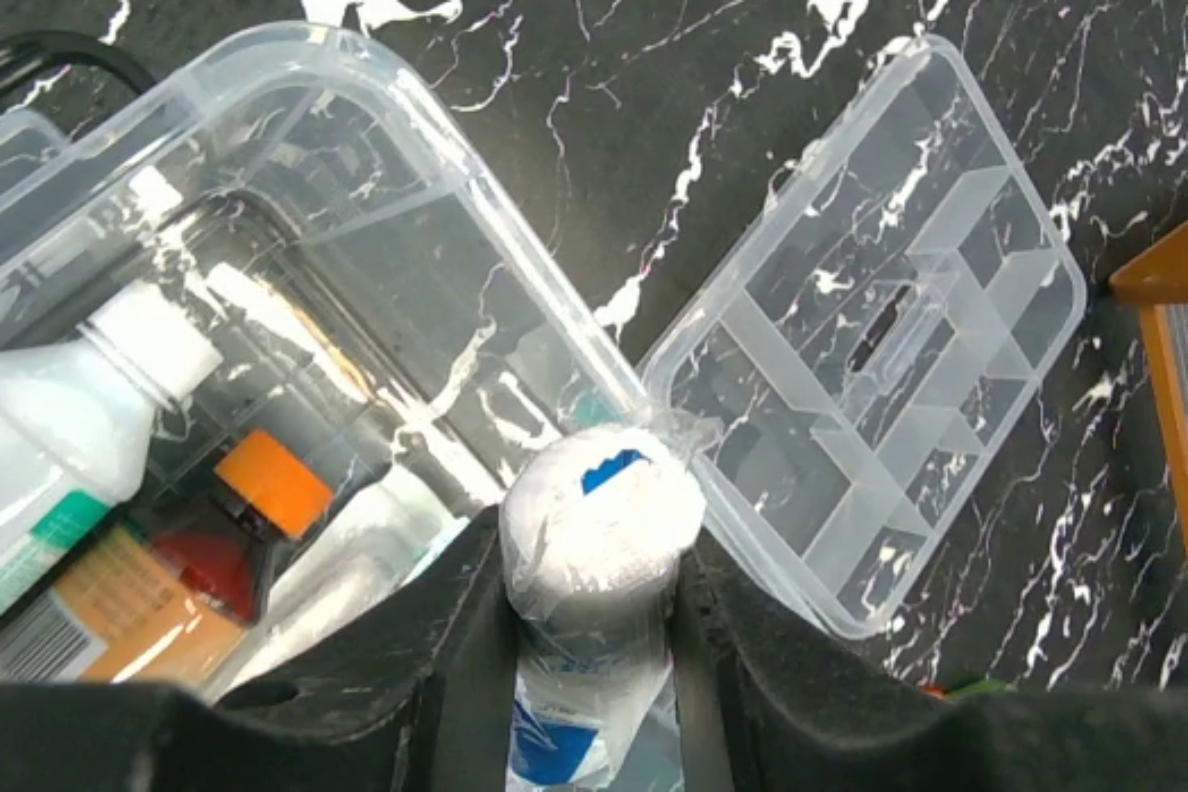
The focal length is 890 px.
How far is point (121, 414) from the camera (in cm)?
20.7
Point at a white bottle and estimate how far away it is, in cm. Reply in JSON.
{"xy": [23, 455], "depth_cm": 19.5}
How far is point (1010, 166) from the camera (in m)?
0.378
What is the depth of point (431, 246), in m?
0.195
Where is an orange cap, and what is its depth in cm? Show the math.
Pixel: (261, 470)
Edges: (236, 447), (315, 518)
Apparent size = √((315 - 236)² + (518 - 447)²) = 106 px
Actual size ≈ 2.7 cm
Distance from the camera = focal length × actual size / apparent size = 890 × 2.7 / 106 = 22.7 cm
